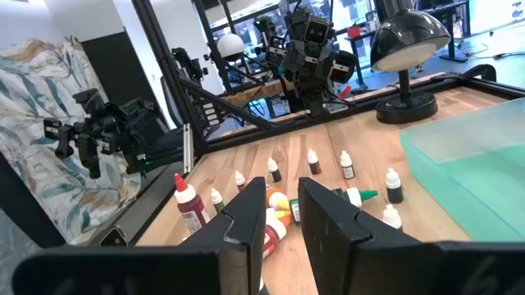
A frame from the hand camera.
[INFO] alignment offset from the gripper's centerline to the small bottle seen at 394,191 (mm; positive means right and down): (164, 122)
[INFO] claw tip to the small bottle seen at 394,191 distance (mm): 296
